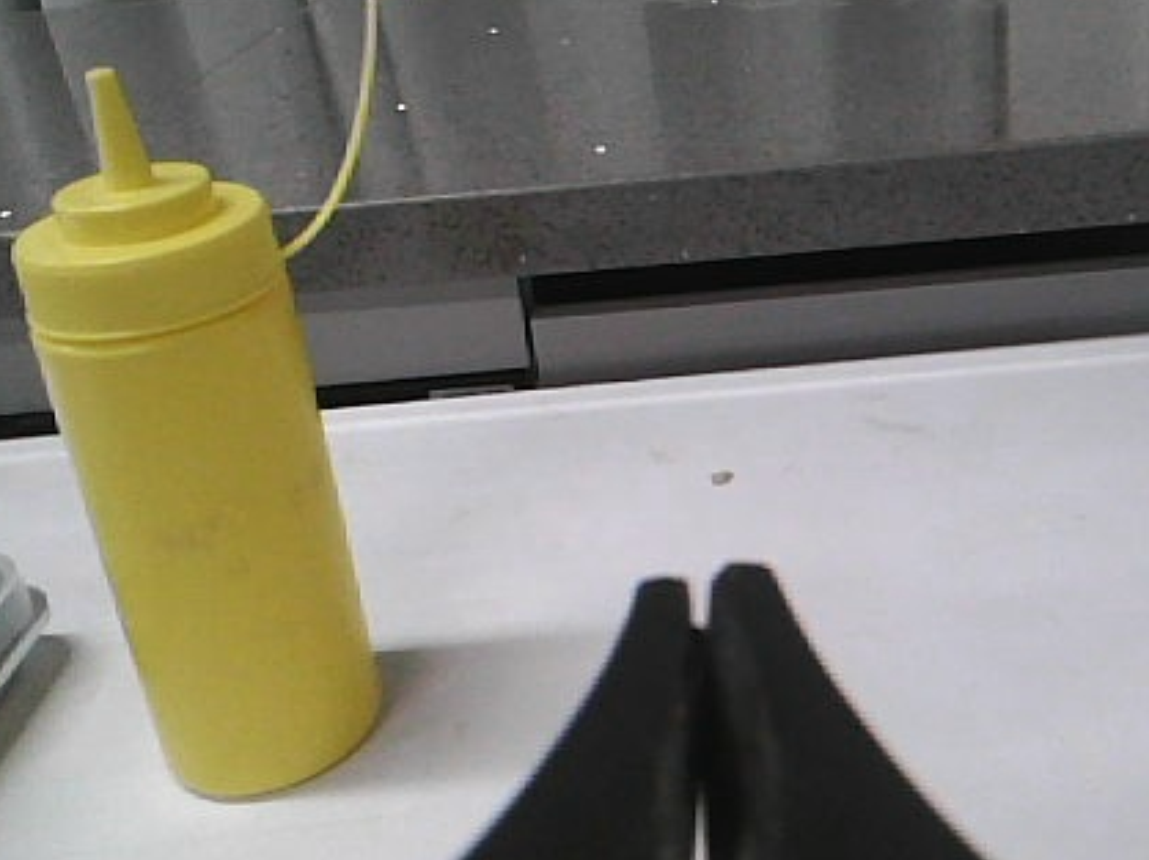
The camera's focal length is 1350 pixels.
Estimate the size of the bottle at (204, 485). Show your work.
Real size ≈ 20.3 cm
Opposite edges: (100, 69), (279, 786)
Size in pixels = sqrt((279 - 100)^2 + (786 - 69)^2) = 739 px
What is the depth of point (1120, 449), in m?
0.52
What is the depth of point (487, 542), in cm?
49.9
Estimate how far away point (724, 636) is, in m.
0.10
